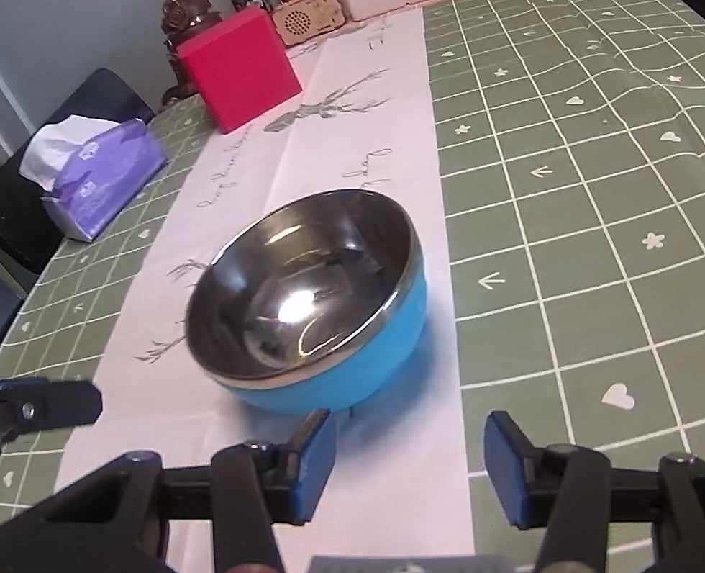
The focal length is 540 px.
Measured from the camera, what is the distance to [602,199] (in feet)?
1.035

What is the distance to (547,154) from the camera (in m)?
0.370

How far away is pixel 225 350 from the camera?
0.271 metres

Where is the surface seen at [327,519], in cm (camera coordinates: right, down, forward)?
(-1.4, 11.1, 24.1)

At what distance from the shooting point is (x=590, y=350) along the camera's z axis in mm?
247

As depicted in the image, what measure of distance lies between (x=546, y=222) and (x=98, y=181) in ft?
1.697

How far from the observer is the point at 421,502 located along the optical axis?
0.229 metres

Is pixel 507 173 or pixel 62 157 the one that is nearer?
pixel 507 173

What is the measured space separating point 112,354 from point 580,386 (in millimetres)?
357

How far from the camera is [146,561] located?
0.189 feet

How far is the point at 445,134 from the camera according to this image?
44.5 centimetres

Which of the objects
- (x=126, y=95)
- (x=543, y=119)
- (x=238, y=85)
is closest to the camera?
(x=543, y=119)

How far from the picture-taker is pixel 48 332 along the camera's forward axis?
0.492m

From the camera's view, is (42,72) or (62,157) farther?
(42,72)

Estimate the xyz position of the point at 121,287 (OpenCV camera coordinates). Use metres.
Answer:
(-0.223, 0.000, 0.487)

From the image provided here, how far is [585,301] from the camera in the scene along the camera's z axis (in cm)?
26.8

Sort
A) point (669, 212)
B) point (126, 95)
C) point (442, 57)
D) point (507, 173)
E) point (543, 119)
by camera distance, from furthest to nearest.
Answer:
point (126, 95) → point (442, 57) → point (543, 119) → point (507, 173) → point (669, 212)

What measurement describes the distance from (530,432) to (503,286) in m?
0.097

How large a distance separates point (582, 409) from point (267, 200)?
342 mm

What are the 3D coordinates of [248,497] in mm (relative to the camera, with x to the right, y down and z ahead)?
(-16, 32, 77)

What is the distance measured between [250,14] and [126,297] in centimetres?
38.5

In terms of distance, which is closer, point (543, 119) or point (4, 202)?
point (543, 119)

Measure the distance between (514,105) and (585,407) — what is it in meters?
0.304
